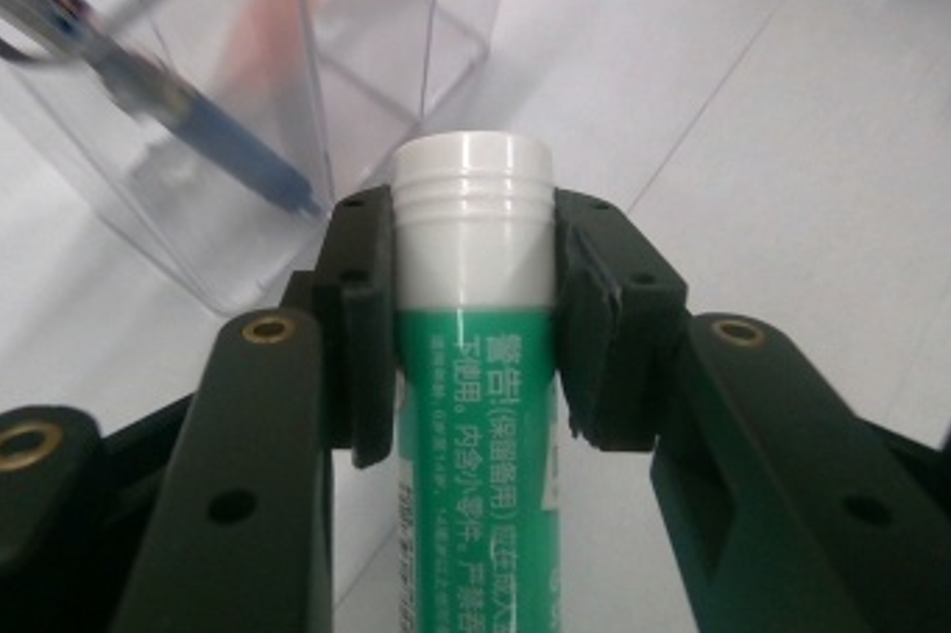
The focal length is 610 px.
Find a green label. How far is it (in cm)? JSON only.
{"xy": [481, 581], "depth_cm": 7.6}
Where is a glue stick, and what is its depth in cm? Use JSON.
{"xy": [472, 179], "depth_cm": 8.5}
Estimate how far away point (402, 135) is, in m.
0.19
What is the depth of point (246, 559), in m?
0.05
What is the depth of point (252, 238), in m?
0.15
